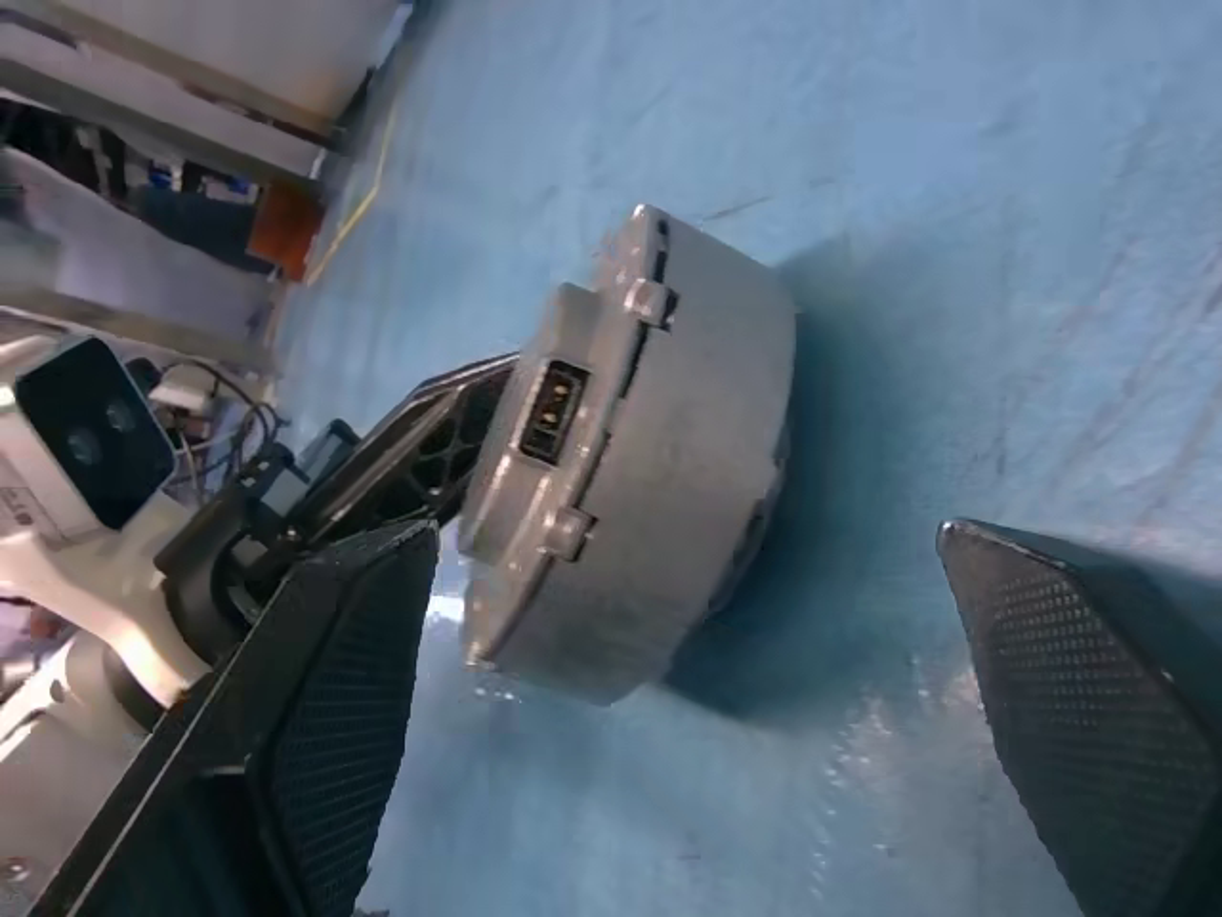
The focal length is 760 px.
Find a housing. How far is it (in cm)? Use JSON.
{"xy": [638, 449], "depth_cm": 10.8}
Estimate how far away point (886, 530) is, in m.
0.120
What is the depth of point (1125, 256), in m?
0.100
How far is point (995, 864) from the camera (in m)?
0.096
